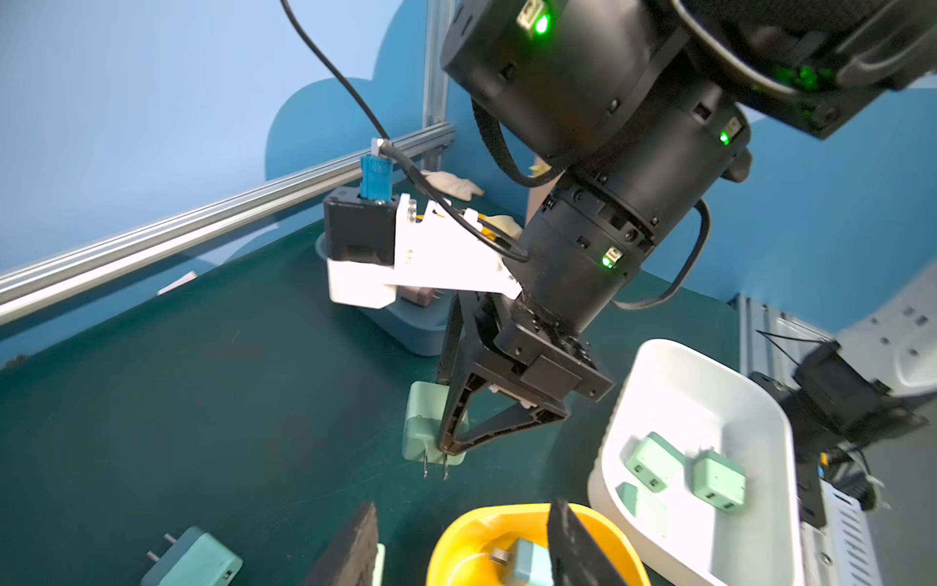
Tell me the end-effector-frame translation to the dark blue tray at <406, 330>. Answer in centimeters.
6.8 left, 10.6 down, 27.7 forward
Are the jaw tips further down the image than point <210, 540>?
No.
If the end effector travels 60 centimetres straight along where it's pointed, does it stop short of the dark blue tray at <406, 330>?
No.
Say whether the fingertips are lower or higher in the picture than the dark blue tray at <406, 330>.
Lower.
